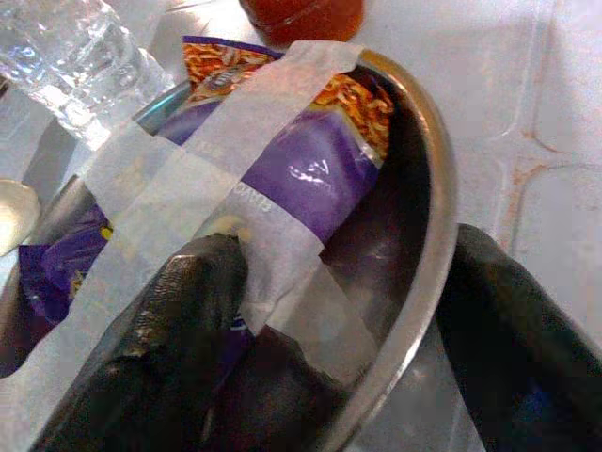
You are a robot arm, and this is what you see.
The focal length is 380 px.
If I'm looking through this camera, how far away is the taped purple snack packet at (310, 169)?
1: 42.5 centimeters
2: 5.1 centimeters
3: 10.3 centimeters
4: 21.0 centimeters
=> 3
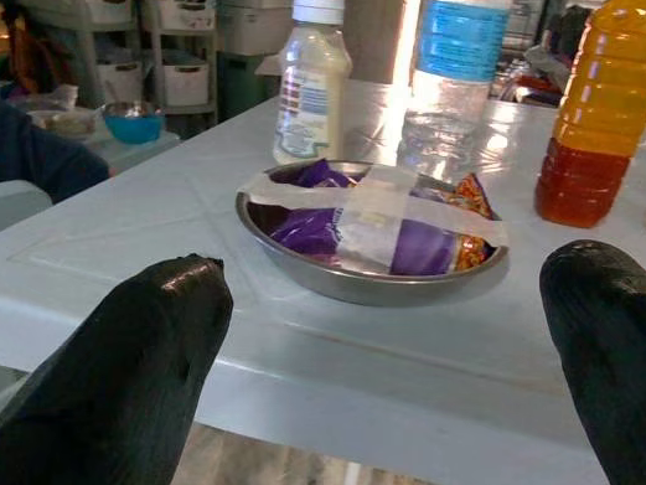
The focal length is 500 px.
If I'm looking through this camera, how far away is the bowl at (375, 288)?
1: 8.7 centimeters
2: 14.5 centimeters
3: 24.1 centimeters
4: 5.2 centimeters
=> 3
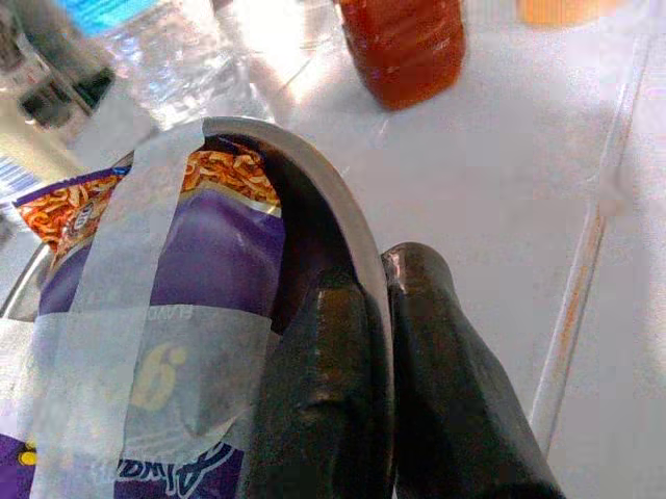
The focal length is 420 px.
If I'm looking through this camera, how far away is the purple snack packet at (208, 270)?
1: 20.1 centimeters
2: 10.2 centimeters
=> 2
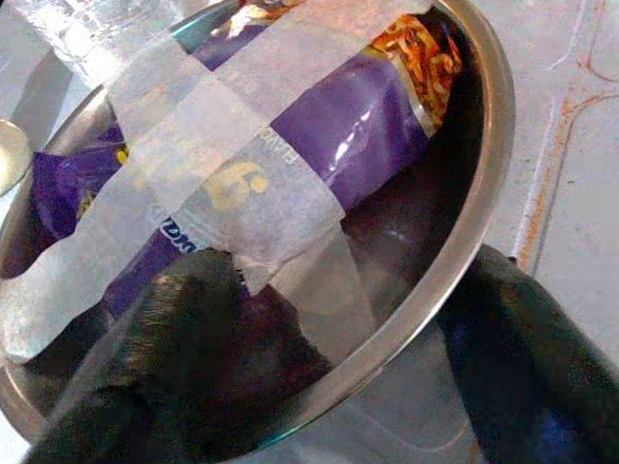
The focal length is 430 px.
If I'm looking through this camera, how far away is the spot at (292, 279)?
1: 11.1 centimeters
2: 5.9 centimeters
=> 1
